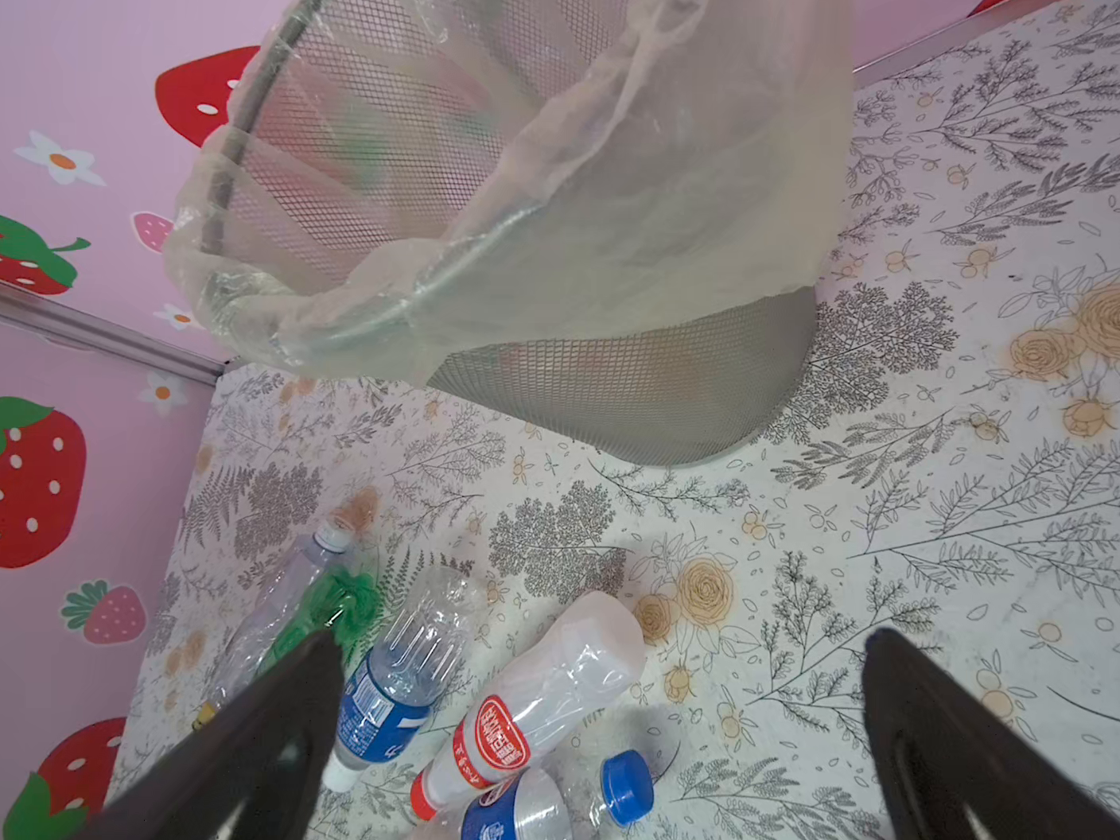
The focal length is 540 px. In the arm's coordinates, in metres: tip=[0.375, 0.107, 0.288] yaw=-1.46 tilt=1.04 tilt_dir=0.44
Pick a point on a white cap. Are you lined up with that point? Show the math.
White cap: at (343, 786)
Spot straight below the gripper: (831, 660)
Gap right in the picture: about -0.360 m
Gap up in the picture: about -0.076 m
Picture right, in the arm's axes = (cos(yaw), sin(yaw)) = (cos(-1.46), sin(-1.46)) = (0.111, -0.994)
Picture up, in the arm's axes = (-sin(yaw), cos(yaw)) = (0.994, 0.111)
Move = gap right * picture right + gap up * picture up = -0.360 * (0.111, -0.994) + (-0.076) * (0.994, 0.111) = (-0.116, 0.349) m
New position = tip + move = (0.375, 0.107) + (-0.116, 0.349) = (0.259, 0.456) m
Distance to move = sqrt((-0.116)^2 + 0.349^2) = 0.368 m
Lined up (within 0.02 m)? 0.368 >= 0.02, so no
